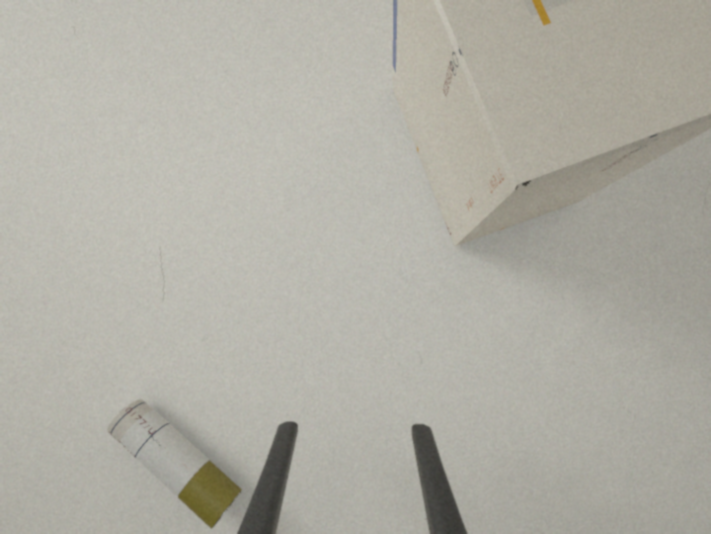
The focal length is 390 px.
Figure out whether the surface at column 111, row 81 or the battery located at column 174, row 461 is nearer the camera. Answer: The battery located at column 174, row 461, by the look of it.
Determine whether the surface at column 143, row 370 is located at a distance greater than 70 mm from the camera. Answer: yes
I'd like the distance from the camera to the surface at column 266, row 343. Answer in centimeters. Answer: The depth is 14.5 cm.
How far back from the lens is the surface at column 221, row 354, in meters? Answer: 0.147 m, roughly.
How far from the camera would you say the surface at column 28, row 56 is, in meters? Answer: It's roughly 0.167 m from the lens.
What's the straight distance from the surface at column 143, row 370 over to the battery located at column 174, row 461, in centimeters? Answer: Approximately 3.7 cm.
